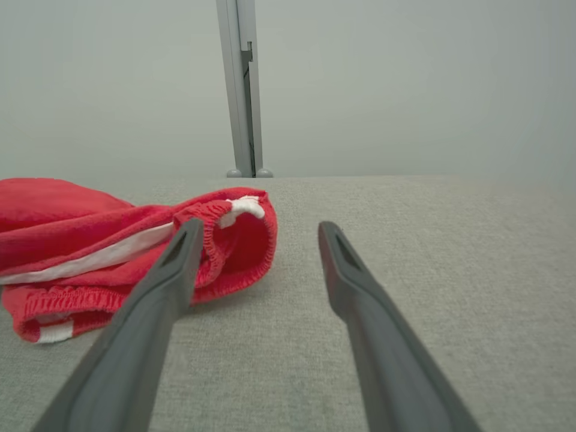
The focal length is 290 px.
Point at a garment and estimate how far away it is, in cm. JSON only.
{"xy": [39, 236], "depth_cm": 18.5}
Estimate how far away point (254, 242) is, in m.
0.174
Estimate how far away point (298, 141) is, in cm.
63.6
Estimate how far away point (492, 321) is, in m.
0.180
